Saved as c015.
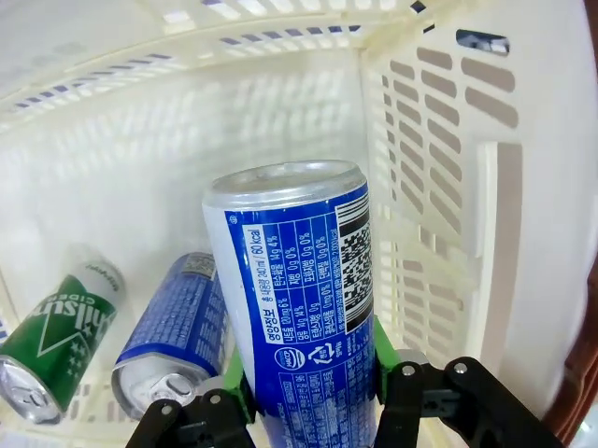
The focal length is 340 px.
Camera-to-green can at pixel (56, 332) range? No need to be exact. 152 millimeters.
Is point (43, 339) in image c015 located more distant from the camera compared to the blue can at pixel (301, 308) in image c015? Yes.
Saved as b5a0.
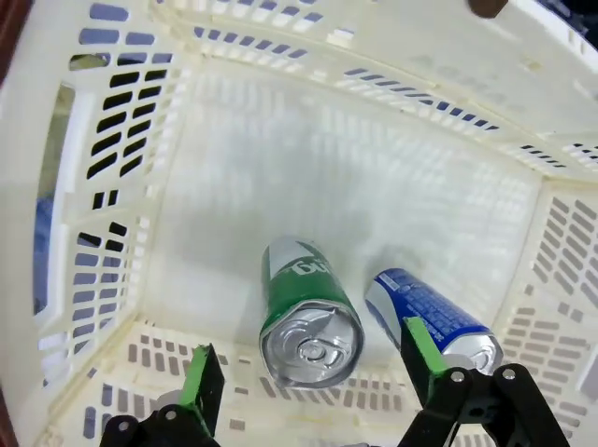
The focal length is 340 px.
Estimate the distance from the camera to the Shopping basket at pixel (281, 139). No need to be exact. 256 millimeters.
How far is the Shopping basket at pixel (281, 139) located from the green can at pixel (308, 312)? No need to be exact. 155 millimeters.
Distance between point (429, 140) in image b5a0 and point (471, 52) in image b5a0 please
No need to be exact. 152 millimeters.
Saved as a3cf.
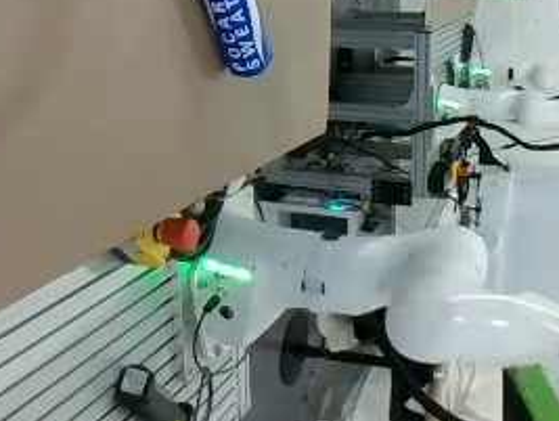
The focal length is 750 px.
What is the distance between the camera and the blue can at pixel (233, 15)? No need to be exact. 766 millimeters.
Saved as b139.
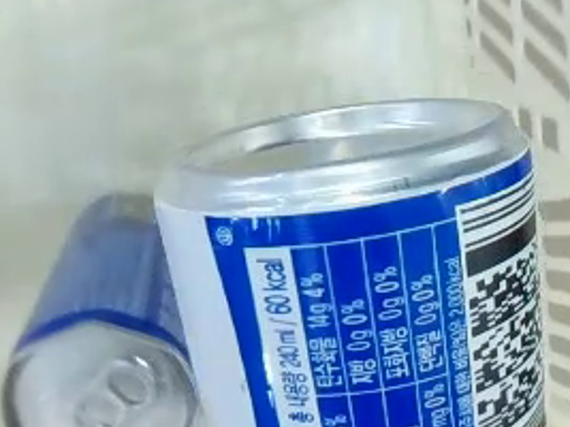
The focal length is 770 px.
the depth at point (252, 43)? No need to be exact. 291 millimeters.
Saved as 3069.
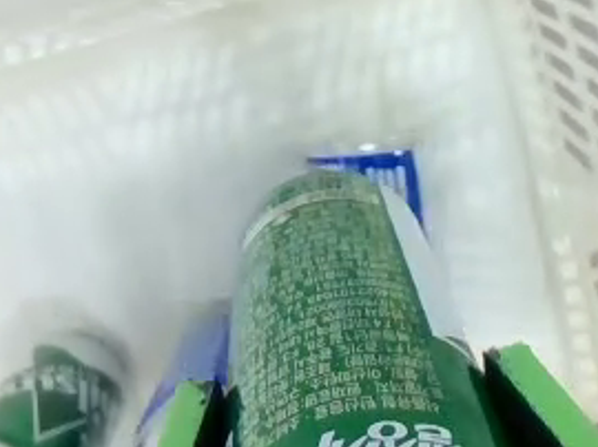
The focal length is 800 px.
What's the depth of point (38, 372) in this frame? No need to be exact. 300 millimeters.
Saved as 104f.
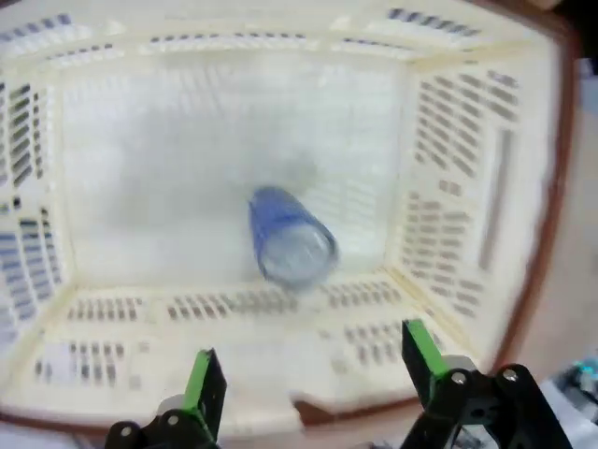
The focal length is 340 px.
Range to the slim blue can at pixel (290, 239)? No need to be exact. 207 millimeters.
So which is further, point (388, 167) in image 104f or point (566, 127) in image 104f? Point (388, 167) in image 104f.
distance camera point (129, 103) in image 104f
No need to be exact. 262 millimeters.
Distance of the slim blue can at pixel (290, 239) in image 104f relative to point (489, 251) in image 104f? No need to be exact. 143 millimeters.
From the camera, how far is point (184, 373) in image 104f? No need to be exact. 219 millimeters.
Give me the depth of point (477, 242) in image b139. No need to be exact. 85 millimeters.
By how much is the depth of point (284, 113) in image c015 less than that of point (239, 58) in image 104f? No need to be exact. 48 millimeters.
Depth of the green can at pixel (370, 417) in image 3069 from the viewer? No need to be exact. 117 millimeters.
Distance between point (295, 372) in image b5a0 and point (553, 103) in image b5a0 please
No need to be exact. 187 millimeters.
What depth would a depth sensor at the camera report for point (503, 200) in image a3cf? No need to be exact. 3058 millimeters.
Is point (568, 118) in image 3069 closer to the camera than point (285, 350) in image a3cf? Yes.
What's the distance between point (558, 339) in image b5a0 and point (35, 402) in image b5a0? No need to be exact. 376 millimeters.
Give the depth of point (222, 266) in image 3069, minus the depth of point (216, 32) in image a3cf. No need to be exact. -439 millimeters.
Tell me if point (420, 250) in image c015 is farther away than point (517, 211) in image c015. Yes.
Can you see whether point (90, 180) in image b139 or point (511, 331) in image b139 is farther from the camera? Point (90, 180) in image b139.
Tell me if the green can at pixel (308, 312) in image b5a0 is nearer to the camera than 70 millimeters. No.
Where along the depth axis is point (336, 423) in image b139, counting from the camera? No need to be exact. 88 millimeters.
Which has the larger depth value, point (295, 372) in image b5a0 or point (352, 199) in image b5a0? Point (352, 199) in image b5a0.
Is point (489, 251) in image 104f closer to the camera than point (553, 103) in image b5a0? No.
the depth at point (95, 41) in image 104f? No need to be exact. 173 millimeters.
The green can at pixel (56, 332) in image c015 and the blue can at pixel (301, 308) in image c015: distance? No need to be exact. 159 millimeters.
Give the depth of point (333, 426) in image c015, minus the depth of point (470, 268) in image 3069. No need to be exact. -259 millimeters.
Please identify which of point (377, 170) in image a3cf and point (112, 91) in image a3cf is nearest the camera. Point (112, 91) in image a3cf.
